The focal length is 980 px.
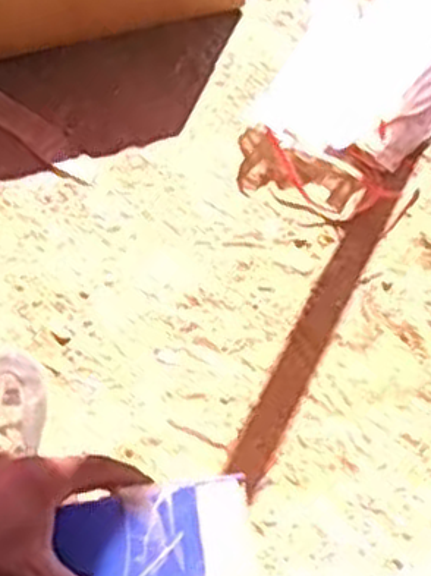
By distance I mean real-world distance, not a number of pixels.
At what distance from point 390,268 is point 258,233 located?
146 millimetres

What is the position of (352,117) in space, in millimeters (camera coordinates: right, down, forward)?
(158, -197, 1138)

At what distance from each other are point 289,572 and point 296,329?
240 millimetres

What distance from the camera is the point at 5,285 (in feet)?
3.459

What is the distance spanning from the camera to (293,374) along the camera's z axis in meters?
1.021

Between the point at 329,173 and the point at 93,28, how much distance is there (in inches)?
13.40

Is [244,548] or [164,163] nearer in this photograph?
[244,548]

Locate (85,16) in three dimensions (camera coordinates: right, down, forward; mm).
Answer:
(-156, -328, 1161)

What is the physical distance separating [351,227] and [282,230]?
0.248ft

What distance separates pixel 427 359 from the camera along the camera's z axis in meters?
1.038

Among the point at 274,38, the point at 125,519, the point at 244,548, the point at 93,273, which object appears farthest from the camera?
the point at 274,38

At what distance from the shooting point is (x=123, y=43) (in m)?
1.194

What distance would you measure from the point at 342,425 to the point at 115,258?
297mm

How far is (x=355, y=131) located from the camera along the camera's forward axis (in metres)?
1.127

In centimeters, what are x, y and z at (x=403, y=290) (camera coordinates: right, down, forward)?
(19.9, 0.2, 106.5)

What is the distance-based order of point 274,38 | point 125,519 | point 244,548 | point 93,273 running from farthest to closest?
1. point 274,38
2. point 93,273
3. point 244,548
4. point 125,519

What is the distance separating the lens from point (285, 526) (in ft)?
3.177

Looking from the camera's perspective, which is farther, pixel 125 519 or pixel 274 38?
pixel 274 38

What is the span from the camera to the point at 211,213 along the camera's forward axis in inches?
43.27

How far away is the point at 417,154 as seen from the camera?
1129 mm

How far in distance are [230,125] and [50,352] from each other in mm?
346

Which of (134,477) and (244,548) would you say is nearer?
(134,477)

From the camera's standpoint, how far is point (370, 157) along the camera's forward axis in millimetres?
1120
